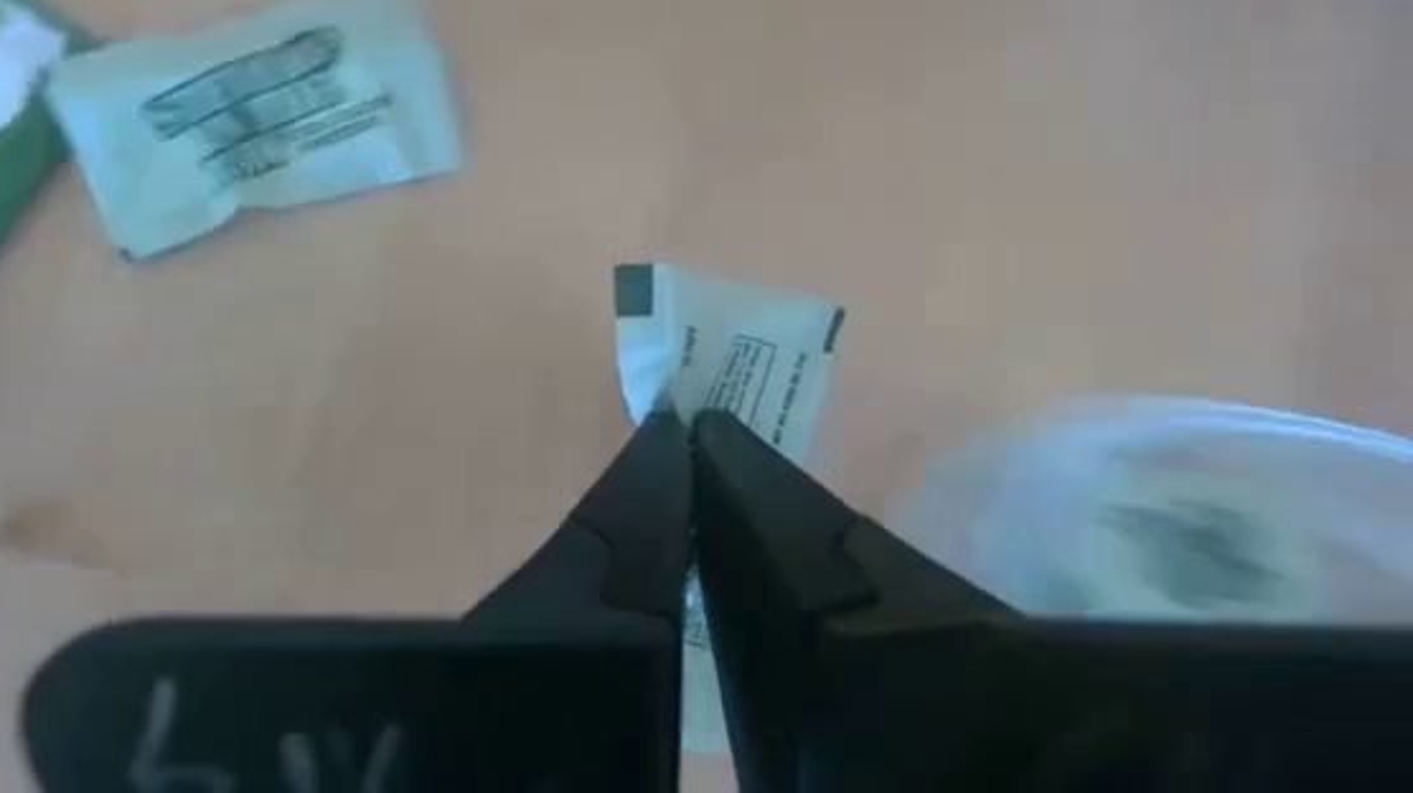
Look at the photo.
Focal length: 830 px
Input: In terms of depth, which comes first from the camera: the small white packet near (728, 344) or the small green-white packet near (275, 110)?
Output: the small white packet
